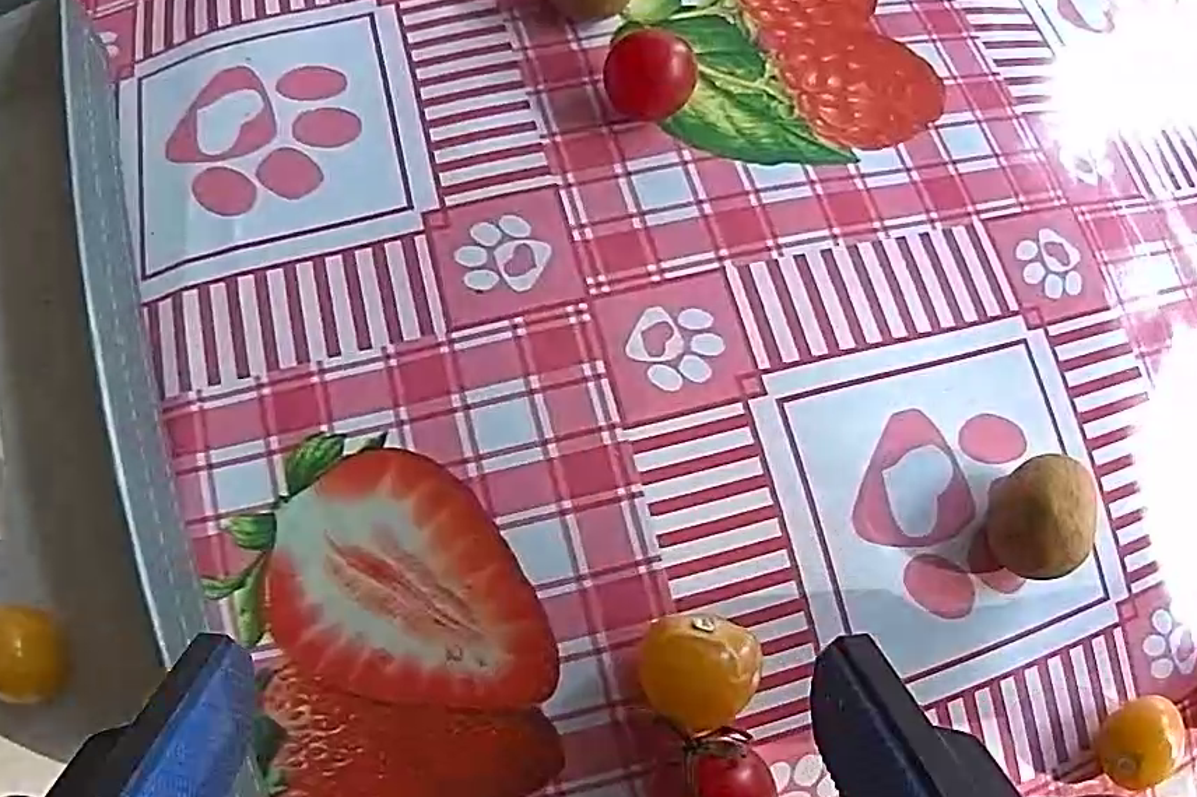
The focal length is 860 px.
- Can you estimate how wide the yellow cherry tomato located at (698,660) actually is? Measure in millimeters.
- around 21 mm
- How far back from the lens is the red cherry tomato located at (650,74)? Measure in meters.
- around 0.175 m
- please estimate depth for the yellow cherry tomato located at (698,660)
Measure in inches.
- around 5.4 in
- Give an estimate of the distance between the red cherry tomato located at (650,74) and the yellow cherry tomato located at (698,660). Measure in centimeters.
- around 12.0 cm
